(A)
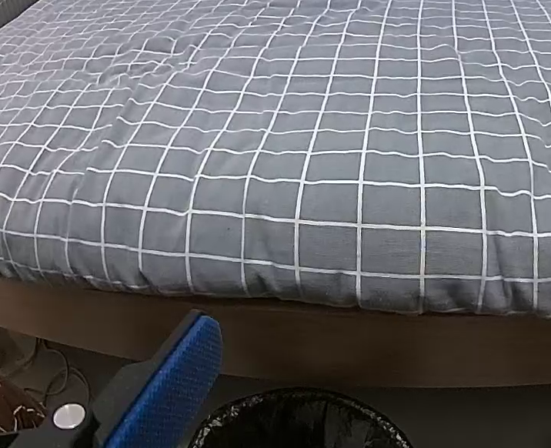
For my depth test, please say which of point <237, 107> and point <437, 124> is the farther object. Point <237, 107>.
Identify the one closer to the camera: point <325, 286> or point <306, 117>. Point <325, 286>.
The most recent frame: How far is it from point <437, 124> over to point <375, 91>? Roughly 0.092 metres.
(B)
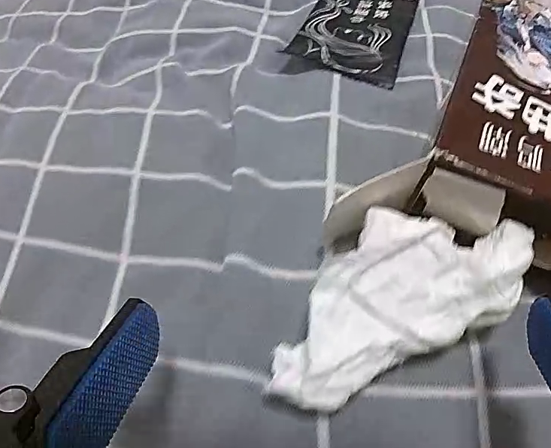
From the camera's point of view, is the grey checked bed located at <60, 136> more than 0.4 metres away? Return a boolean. False
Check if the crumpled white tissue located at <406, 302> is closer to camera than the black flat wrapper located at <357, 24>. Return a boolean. True
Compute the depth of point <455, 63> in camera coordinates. Roughly 0.216 metres.
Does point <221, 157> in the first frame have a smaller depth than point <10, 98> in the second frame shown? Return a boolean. False
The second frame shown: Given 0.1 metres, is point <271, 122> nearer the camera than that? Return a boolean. False
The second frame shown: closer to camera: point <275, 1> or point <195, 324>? Point <195, 324>.
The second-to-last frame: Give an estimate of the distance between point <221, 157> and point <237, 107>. Roughly 0.096 metres.
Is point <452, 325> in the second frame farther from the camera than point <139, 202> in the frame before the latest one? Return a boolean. False
